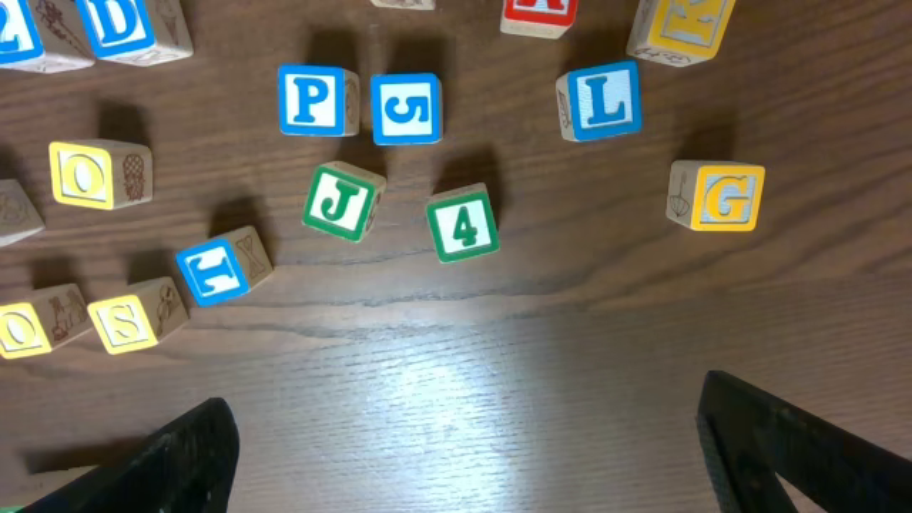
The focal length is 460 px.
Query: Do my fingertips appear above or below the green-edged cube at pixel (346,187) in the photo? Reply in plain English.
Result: The fingertips appear below the green-edged cube at pixel (346,187) in the photo.
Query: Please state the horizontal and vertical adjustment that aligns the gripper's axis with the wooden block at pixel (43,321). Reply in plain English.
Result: The alignment correction needed for the wooden block at pixel (43,321) in the end effector's frame is 22.1 centimetres left and 6.4 centimetres down.
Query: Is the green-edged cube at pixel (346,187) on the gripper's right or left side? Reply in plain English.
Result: Horizontally, the green-edged cube at pixel (346,187) is offset from the gripper to the left.
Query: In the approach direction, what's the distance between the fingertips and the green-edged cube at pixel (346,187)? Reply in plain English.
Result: The forward distance from the fingertips along the tool axis to the green-edged cube at pixel (346,187) is 13.9 centimetres.
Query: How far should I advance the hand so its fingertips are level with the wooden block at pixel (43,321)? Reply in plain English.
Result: The wooden block at pixel (43,321) lies ahead of the gripper tips, along the gripper axis, by 13.6 centimetres.
